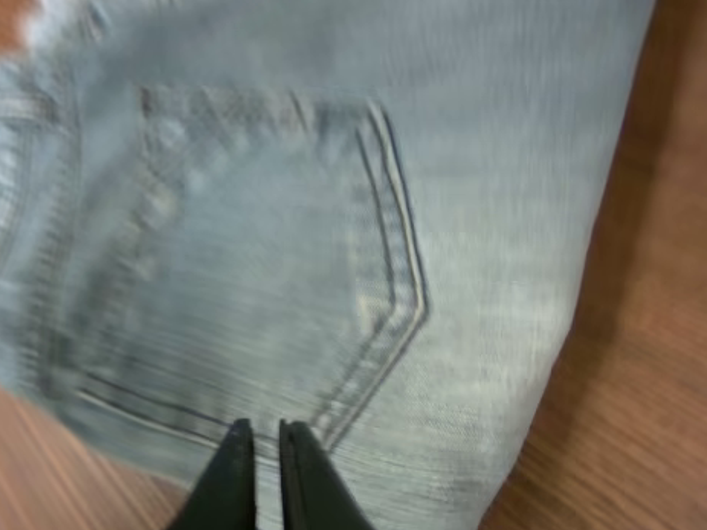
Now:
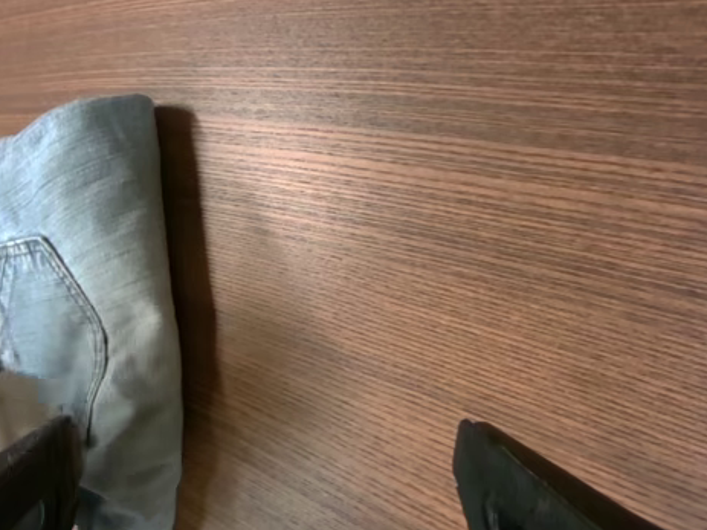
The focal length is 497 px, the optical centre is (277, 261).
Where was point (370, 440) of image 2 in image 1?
out of view
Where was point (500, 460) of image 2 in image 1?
on the gripper
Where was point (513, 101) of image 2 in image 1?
out of view
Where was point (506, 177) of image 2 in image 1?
out of view
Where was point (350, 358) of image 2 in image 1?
out of view
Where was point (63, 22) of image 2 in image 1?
out of view
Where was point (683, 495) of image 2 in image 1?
out of view
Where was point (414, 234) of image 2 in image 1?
out of view
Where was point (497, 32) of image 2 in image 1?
out of view
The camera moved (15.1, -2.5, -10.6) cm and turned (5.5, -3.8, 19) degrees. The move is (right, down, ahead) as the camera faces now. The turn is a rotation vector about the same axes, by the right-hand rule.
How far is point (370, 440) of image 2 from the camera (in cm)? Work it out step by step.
Match in image 1: out of view, so can't triangulate
Depth ≈ 21.1 cm
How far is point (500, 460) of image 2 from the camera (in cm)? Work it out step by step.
Match in image 1: it moves with the camera, so can't triangulate
Depth ≈ 7.8 cm
